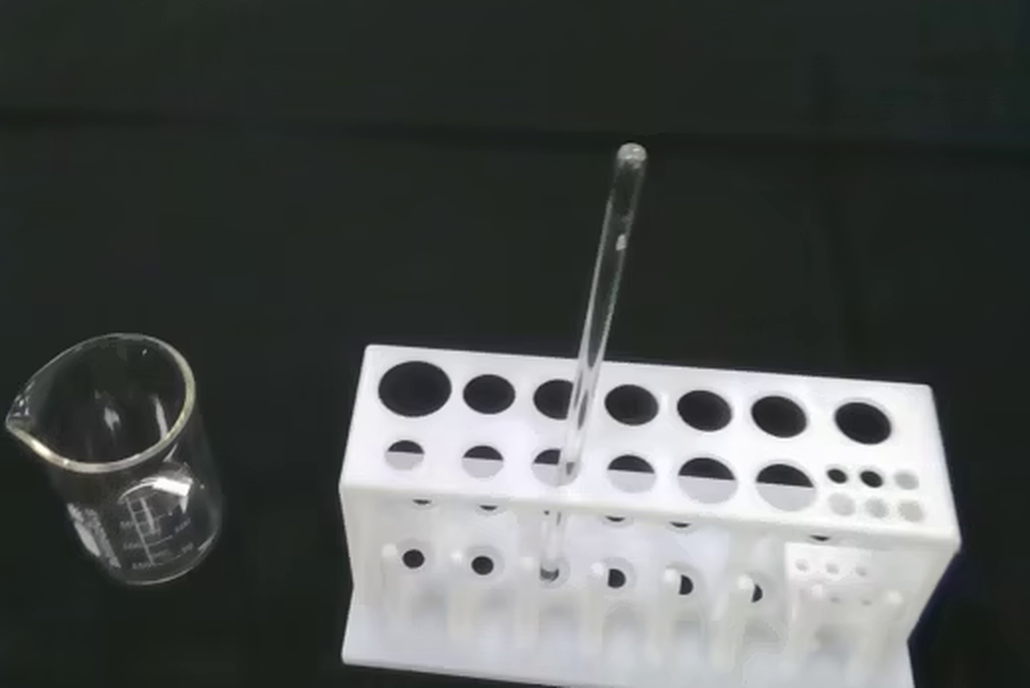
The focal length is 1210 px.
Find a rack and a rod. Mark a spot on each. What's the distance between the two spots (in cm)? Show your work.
Rack: at (652, 550), depth ~ 51.8 cm
Rod: at (597, 334), depth ~ 40.2 cm
Difference across the image ~ 10.6 cm
Depth difference = 51.8 - 40.2 = 11.6 cm
Distance = sqrt(difference across the image**2 + depth difference**2) = sqrt(10.6**2 + 11.6**2) = 15.7 cm
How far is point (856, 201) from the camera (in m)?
0.685
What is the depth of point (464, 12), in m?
0.821
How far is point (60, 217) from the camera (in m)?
0.698
